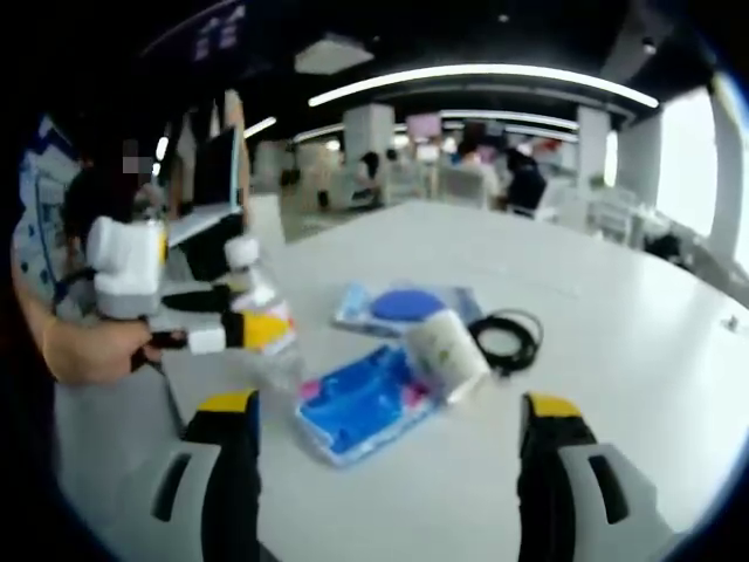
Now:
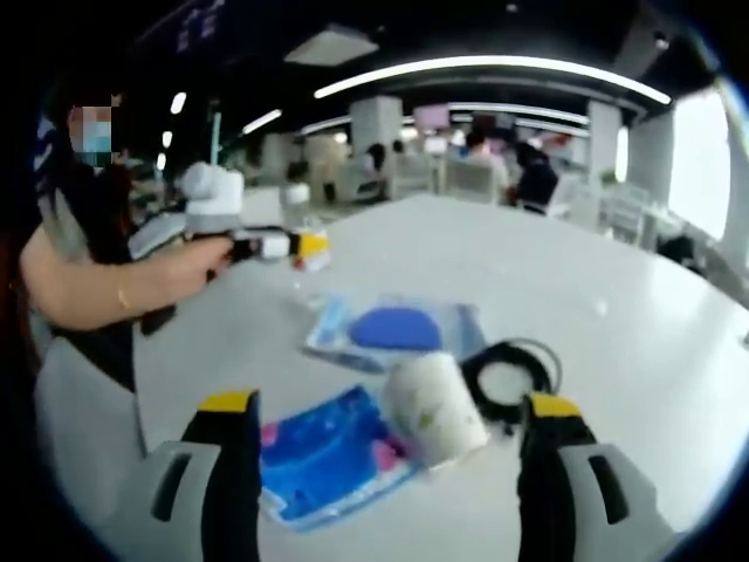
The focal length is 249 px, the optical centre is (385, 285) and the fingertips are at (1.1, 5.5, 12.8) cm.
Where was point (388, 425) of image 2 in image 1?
[412, 370]
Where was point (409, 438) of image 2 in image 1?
[430, 376]
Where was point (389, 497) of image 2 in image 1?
[416, 428]
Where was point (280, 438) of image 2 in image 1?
[322, 389]
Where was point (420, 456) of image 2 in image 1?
[440, 388]
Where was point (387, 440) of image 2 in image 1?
[411, 385]
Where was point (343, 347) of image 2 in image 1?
[367, 319]
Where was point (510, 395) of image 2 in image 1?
[504, 350]
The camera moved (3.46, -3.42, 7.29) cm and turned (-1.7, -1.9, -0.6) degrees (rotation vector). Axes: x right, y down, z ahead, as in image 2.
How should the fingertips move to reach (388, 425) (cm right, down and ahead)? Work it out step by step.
Match in image 1: (412, 370)
Lens distortion: too large to triangulate
Depth by eye ≈ 18.4 cm
Right of the camera ≈ 0.3 cm
Down from the camera ≈ 11.6 cm
From the fingertips = (right, down, depth) - fingertips = (0.3, 11.6, 18.4) - (1.1, 5.5, 12.8) = (-0.8, 6.1, 5.6) cm
Between the fingers? no
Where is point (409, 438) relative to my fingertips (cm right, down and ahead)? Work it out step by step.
Match in image 1: (430, 376)
Lens distortion: too large to triangulate
Depth by eye ≈ 16.4 cm
Right of the camera ≈ 1.8 cm
Down from the camera ≈ 11.7 cm
From the fingertips = (right, down, depth) - fingertips = (1.8, 11.7, 16.4) - (1.1, 5.5, 12.8) = (0.7, 6.2, 3.6) cm
Between the fingers? no
